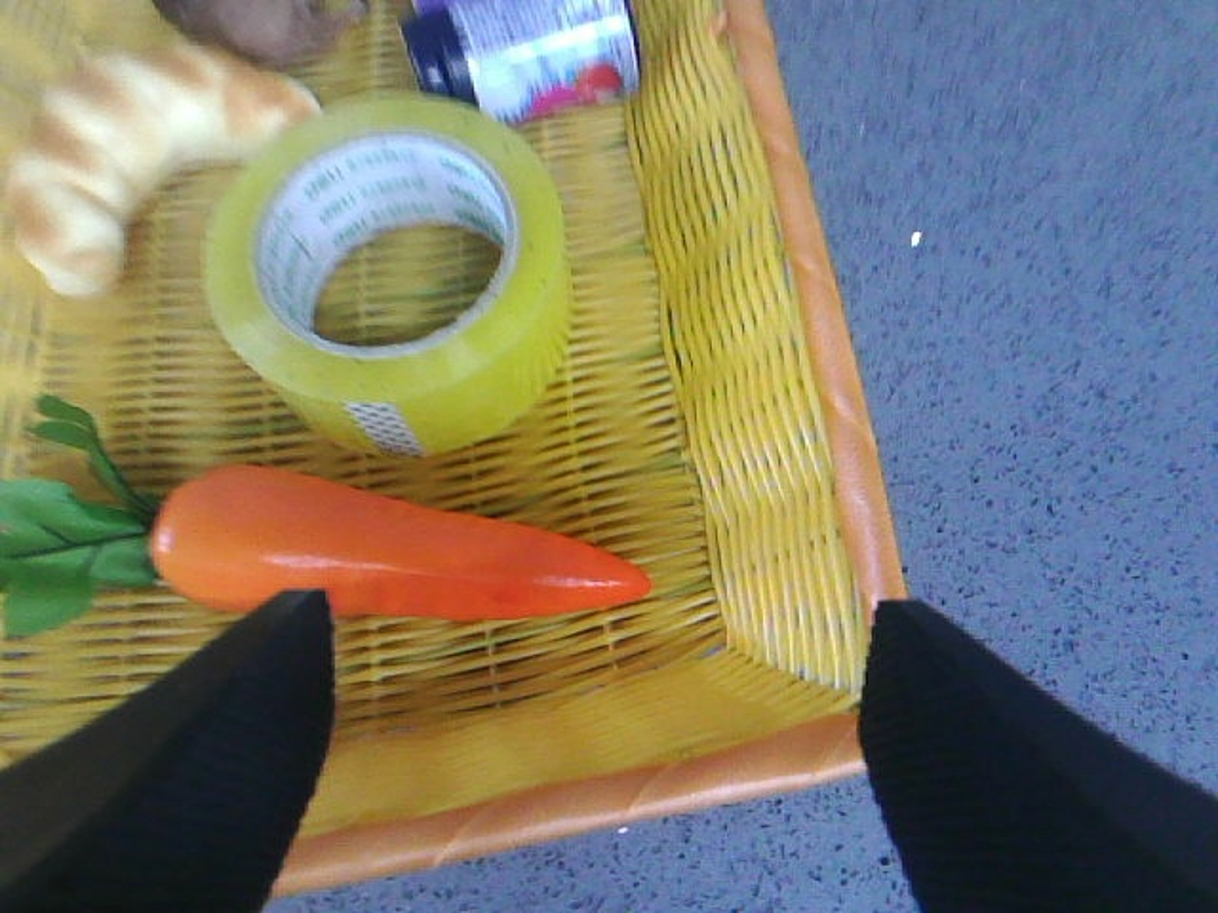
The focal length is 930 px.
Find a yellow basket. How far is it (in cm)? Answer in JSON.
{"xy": [695, 442], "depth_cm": 30.3}
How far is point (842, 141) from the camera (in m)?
0.361
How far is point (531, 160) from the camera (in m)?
0.296
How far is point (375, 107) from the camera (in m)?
0.307
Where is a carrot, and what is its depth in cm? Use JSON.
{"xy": [242, 533], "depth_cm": 26.4}
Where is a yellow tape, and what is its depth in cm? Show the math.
Position in the image: (387, 162)
Endpoints: (277, 142), (535, 401)
Apparent size = √((535 − 277)² + (401 − 142)²) = 366 px
True size ≈ 11.7 cm
Distance = focal length × true size / apparent size = 930 × 11.7 / 366 = 29.7 cm
